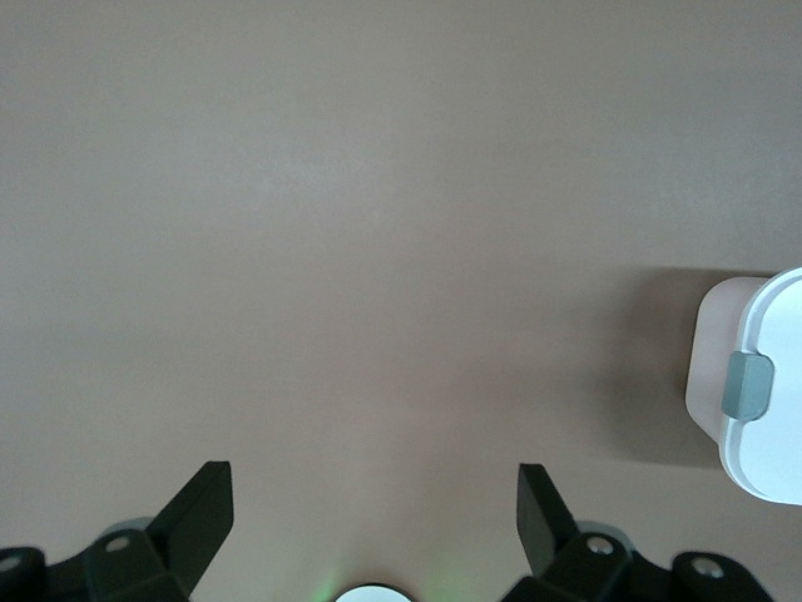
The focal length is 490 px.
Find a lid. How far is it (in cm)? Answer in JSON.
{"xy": [761, 429], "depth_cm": 46.5}
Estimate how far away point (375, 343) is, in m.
0.643
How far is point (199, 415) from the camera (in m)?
0.678
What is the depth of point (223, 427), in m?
0.678
